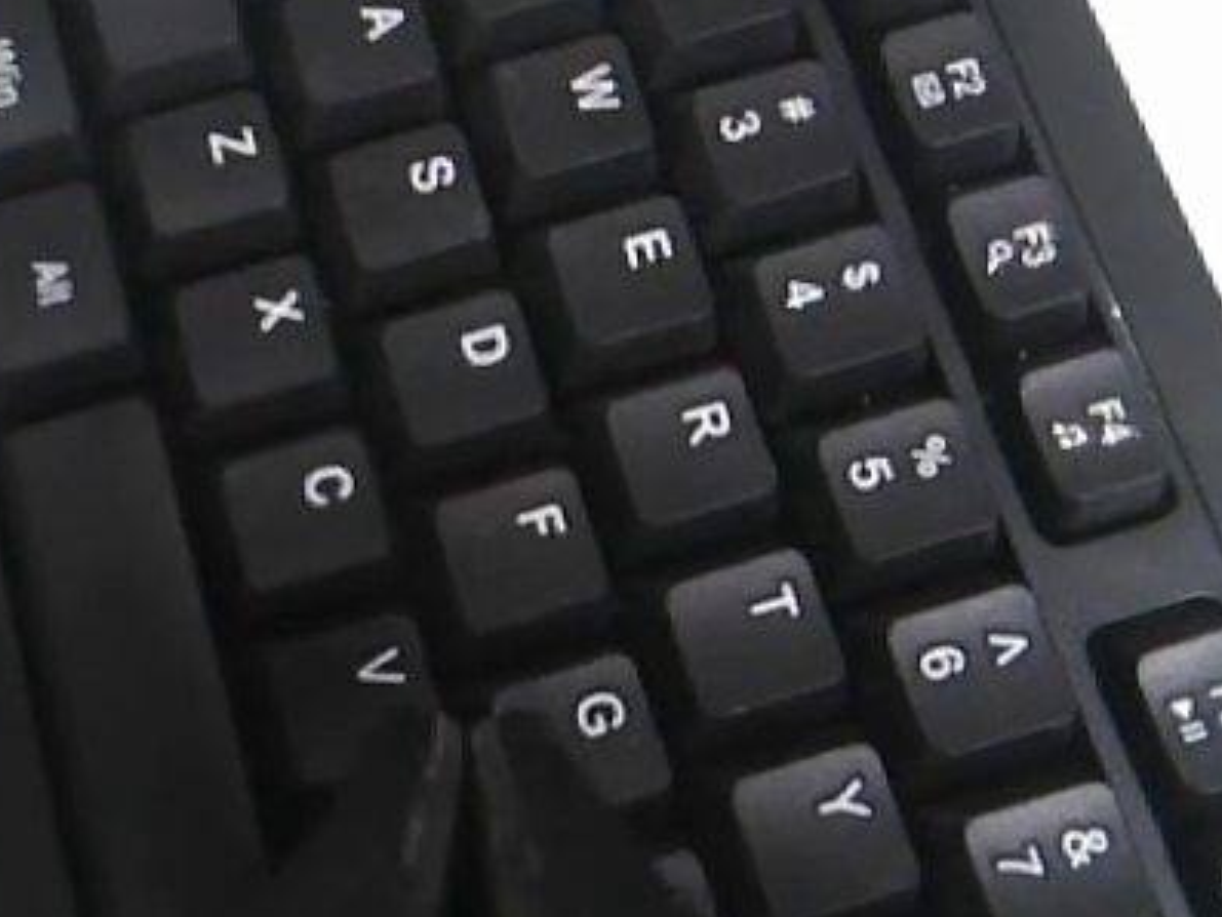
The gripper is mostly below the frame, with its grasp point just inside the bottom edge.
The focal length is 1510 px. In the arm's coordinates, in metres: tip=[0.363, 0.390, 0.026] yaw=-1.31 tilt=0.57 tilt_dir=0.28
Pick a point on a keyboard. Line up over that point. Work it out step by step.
Keyboard: at (574, 260)
Going straight down, the gripper lands at: (459, 889)
Gap right in the picture ≈ 0.011 m
Gap up in the picture ≈ 0.062 m
Picture right, in the arm's axes = (cos(yaw), sin(yaw)) = (cos(-1.31), sin(-1.31)) = (0.258, -0.966)
Picture up, in the arm's axes = (-sin(yaw), cos(yaw)) = (0.966, 0.258)
Move = gap right * picture right + gap up * picture up = 0.011 * (0.258, -0.966) + 0.062 * (0.966, 0.258) = (0.063, 0.005) m
Goal = tip + move = (0.363, 0.390) + (0.063, 0.005) = (0.426, 0.395) m
Length of the move = sqrt(0.063^2 + 0.005^2) = 0.063 m
Lined up to begin with (within 0.02 m)? 0.063 >= 0.02, so no
